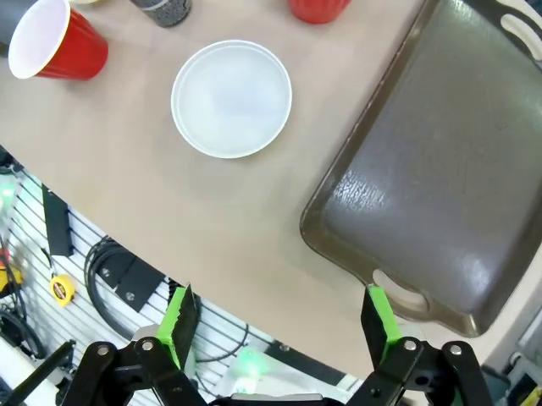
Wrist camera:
> Please compare the spot at (391, 183) and the spot at (176, 348) and say which is nearer to the camera.
spot at (176, 348)
> Kindly provide the distance between the spot at (112, 262) and the spot at (414, 254). (in cm) Number only.
48.1
> From where this photo was taken, how far away is the spot at (186, 107) (cm)? Number only.
30.3
> I'm trying to figure out if the spot at (55, 296) or the spot at (339, 222) is closer to the camera. Which?
spot at (339, 222)
> what depth is the spot at (112, 262) at
(in cm) Number only.
49.1
> how far the spot at (339, 222) from the spot at (55, 296)
(in cm) Number only.
57.8
